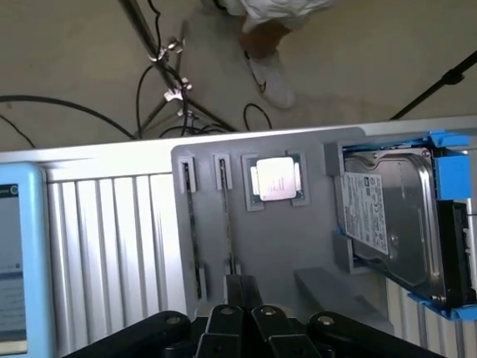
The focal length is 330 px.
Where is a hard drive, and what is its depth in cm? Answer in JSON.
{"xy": [399, 240], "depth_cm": 23.3}
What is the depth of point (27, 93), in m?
1.180
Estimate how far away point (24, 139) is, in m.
1.172
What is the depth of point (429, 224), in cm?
20.1
